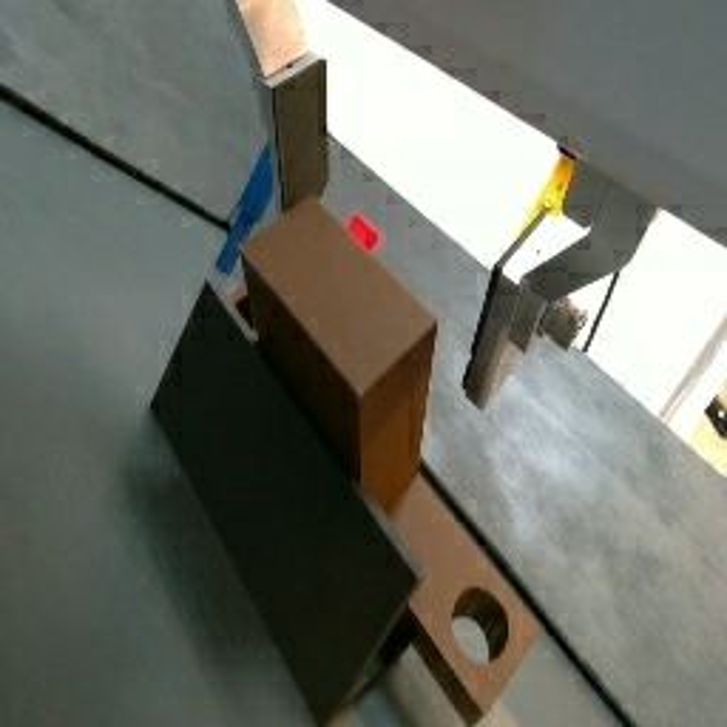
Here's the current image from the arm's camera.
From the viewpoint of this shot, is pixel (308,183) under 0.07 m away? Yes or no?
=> no
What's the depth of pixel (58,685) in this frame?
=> I'd estimate 0.097 m.
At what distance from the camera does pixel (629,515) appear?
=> The camera is 0.351 m from pixel (629,515).
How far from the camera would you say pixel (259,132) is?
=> Looks like 0.559 m.
